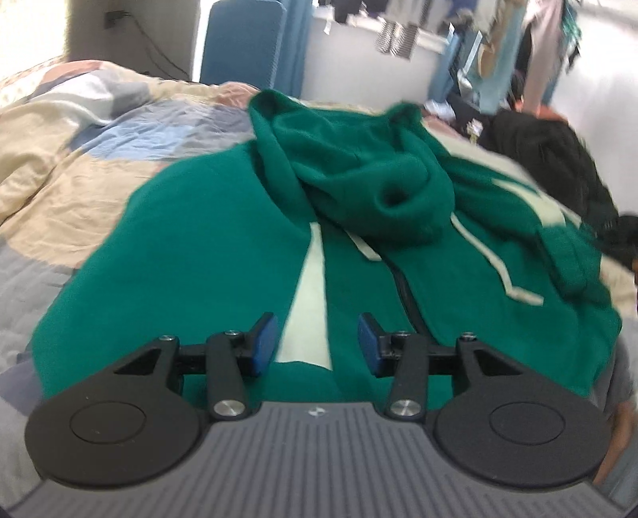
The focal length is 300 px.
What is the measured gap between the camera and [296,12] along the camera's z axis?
165.7 centimetres

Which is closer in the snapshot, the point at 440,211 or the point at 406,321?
the point at 406,321

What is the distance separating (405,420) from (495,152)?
0.971 meters

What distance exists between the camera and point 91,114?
425mm

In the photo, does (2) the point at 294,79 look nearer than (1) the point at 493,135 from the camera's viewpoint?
No

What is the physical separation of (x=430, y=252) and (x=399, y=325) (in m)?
0.125

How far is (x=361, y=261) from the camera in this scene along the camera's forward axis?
29.9 centimetres

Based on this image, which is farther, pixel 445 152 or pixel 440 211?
pixel 445 152

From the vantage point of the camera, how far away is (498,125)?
0.780 metres

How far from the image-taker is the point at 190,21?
40.41 inches

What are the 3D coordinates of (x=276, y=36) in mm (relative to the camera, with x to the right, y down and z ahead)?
(-205, -1019, 1165)

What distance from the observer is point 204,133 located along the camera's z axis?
1.813 feet

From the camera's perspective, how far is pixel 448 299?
0.277 meters

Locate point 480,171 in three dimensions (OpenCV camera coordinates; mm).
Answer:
(273, -132, 446)

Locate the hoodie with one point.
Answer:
[223,239]

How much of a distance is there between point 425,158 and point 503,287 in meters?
0.226

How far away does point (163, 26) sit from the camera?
1.003 m

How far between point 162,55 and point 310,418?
1640 mm
